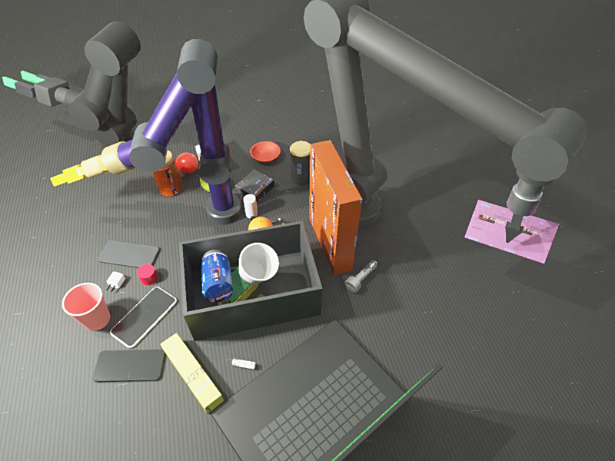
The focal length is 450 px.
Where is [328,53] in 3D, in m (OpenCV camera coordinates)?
(0.045, -0.377, 0.959)

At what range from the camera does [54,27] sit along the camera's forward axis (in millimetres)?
1962

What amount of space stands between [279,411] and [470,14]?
76.13 inches

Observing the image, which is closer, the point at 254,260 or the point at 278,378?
the point at 278,378

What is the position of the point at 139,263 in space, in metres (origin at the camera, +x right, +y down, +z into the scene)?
(-0.433, 0.086, 1.160)

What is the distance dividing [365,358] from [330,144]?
1.633ft

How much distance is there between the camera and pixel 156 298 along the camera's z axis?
1096 mm

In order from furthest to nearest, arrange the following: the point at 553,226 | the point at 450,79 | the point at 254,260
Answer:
the point at 254,260
the point at 553,226
the point at 450,79

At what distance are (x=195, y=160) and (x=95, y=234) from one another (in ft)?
1.160

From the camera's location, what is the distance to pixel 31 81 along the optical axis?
1367 mm

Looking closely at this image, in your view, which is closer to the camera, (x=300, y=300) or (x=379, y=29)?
(x=379, y=29)

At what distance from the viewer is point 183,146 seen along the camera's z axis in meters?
1.465

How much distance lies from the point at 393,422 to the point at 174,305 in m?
0.568

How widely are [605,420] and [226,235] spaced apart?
0.905 metres

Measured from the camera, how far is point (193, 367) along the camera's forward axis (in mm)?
956

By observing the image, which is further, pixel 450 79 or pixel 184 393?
pixel 184 393

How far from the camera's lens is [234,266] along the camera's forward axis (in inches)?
45.73

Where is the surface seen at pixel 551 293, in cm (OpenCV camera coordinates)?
(60.7, 15.6, 111.9)

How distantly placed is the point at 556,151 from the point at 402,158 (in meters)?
0.687

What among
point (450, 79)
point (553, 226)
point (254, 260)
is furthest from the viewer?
point (254, 260)

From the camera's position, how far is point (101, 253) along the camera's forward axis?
3.871 feet

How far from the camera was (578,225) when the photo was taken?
1259mm

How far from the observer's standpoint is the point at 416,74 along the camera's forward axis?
0.856 metres
